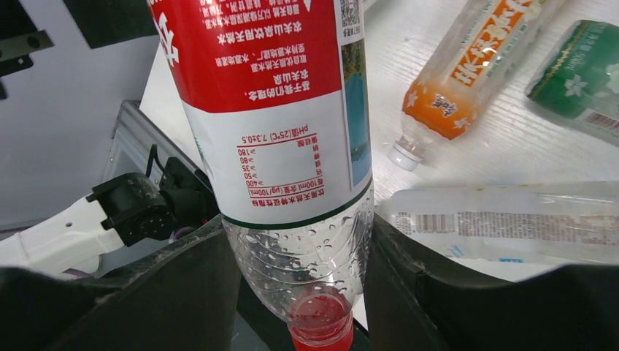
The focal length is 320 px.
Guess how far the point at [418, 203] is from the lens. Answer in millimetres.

Approx. 279 millimetres.

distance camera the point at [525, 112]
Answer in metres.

Approx. 0.279 metres.

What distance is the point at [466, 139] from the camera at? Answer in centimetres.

Approx. 30.6 centimetres.

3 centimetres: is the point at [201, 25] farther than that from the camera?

Yes.

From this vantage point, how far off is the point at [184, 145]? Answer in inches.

Approx. 21.4 inches.

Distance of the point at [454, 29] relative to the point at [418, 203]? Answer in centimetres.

Approx. 15.0 centimetres.

